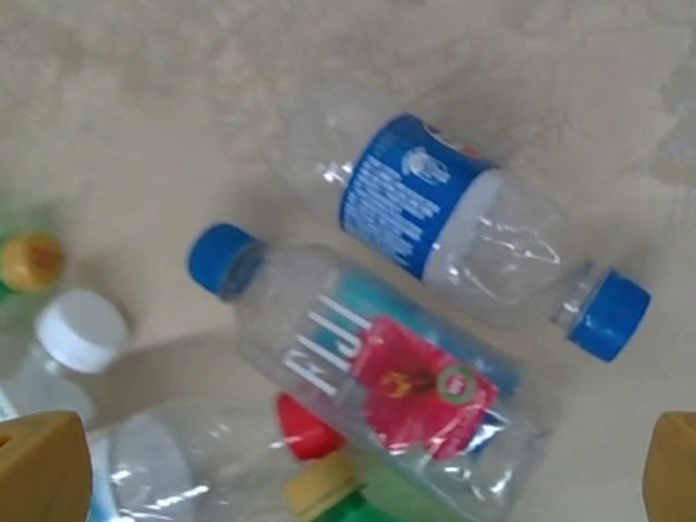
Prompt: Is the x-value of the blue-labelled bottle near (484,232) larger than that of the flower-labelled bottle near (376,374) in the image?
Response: Yes

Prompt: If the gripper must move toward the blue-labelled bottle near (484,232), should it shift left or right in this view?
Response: Right

